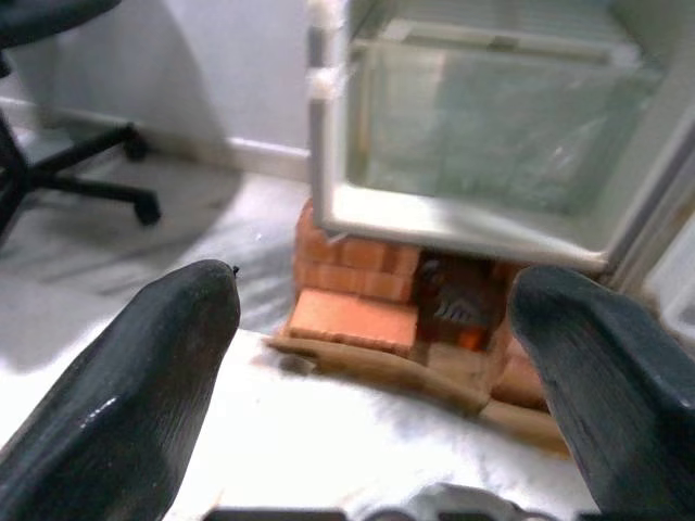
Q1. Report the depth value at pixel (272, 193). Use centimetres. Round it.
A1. 115 centimetres

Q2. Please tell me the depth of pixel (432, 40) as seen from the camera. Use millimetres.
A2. 567 millimetres

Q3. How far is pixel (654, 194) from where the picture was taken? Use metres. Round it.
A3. 0.55 metres

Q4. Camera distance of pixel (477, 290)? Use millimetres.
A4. 921 millimetres

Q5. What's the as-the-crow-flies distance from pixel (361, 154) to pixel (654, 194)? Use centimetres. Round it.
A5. 40 centimetres

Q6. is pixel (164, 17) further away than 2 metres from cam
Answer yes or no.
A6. no

